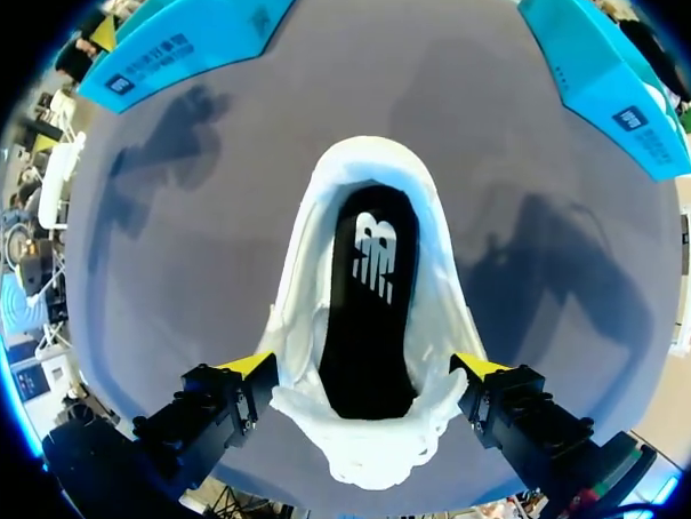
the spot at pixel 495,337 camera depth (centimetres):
19
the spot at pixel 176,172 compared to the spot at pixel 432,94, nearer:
spot at pixel 432,94
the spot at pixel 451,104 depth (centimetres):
19
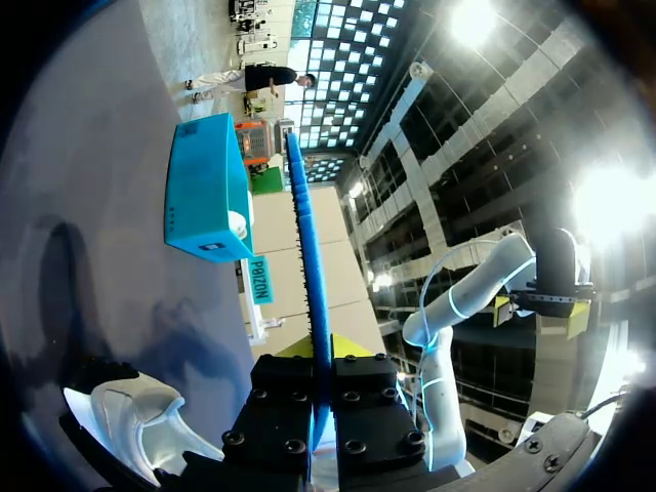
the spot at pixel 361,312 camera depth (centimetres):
235
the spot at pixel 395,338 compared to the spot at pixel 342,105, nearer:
spot at pixel 342,105
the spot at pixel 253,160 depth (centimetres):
338
